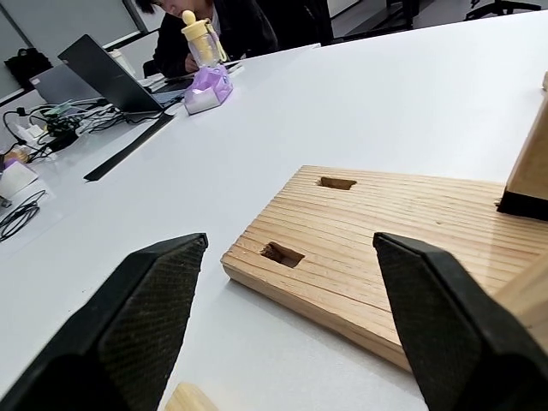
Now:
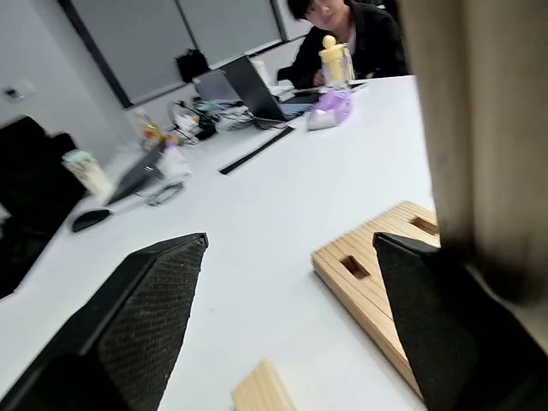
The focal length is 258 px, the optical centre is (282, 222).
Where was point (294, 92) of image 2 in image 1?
[166, 81]
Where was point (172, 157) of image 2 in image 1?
[18, 176]
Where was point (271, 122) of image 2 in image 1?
[144, 114]
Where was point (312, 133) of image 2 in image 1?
[194, 116]
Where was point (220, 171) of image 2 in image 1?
[87, 178]
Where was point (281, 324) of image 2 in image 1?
[199, 330]
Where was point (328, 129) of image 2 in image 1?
[210, 110]
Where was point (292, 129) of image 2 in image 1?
[170, 116]
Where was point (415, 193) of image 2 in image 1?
[311, 151]
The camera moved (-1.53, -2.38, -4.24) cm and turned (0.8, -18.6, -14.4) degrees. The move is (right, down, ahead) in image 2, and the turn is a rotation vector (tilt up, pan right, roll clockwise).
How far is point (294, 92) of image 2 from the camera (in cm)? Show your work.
Same point in image 1: (166, 81)
Lens distortion: small
Corrected for the turn = (166, 81) rotated by (-0.8, 18.6, 14.4) degrees = (291, 82)
Shift in y = 82 - 92 = -10 px
Pixels from centre = 82 - 222 = -140 px
Depth = (focal length * move down - pixels from centre * move ahead) / shift = (258 * (-2.38) - (-140) * (-4.24)) / (-10) = (-614.04 - 593.6) / (-10) = -1207.64 / (-10) = 120.8 cm
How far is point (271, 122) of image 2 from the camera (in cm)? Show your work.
Same point in image 1: (144, 114)
Lens distortion: small
Corrected for the turn = (144, 114) rotated by (-0.8, 18.6, 14.4) degrees = (265, 110)
Shift in y = 110 - 122 = -12 px
Pixels from centre = 110 - 222 = -112 px
Depth = (focal length * move down - pixels from centre * move ahead) / shift = (258 * (-2.38) - (-112) * (-4.24)) / (-12) = (-614.04 - 474.88) / (-12) = -1088.92 / (-12) = 90.7 cm
